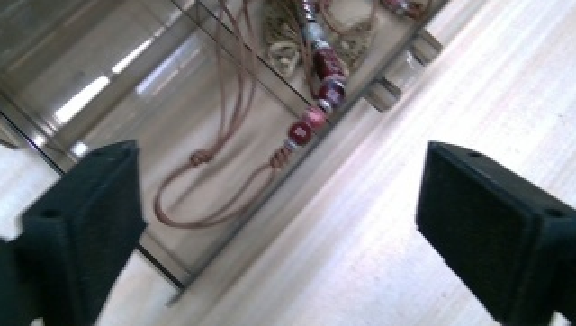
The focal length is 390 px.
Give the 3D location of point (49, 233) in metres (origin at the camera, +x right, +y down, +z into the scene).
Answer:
(-0.039, 0.012, 0.060)

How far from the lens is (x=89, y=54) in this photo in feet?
0.486

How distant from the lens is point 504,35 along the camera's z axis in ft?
0.575

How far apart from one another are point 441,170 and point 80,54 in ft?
0.450

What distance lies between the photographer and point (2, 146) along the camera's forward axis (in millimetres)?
138

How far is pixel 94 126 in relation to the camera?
14.4 centimetres

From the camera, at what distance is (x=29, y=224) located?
0.060m

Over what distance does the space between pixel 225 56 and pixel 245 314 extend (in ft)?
0.329

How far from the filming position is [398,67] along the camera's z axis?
151mm

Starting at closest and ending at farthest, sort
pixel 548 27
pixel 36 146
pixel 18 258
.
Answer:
pixel 18 258 → pixel 36 146 → pixel 548 27

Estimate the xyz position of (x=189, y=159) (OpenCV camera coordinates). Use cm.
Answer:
(-3.8, -0.1, 14.7)

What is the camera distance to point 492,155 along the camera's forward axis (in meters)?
0.164

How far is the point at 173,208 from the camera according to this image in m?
0.144

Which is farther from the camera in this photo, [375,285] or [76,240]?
[375,285]

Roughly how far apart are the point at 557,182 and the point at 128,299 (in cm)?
17.3

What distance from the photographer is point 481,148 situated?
16.4 centimetres

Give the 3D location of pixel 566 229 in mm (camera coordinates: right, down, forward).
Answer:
(47, 11, 70)

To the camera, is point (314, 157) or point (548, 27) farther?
point (548, 27)

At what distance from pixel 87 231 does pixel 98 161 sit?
2.1 cm

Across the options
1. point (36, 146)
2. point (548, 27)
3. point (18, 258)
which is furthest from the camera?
point (548, 27)

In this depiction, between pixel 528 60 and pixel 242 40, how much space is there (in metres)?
0.122

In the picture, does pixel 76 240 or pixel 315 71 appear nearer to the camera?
pixel 76 240

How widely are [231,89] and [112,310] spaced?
9.4cm
